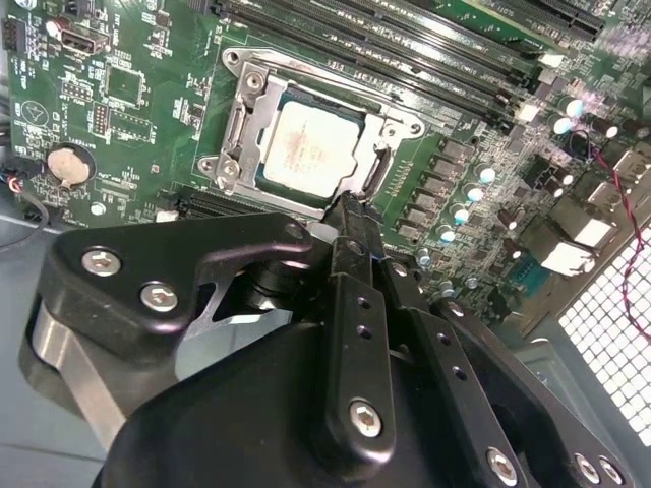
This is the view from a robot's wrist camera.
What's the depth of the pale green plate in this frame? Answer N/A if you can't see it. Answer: N/A
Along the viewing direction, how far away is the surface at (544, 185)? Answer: It's roughly 8.3 in from the lens.
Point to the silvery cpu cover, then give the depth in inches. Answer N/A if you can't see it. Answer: (239, 114), 7.5 in
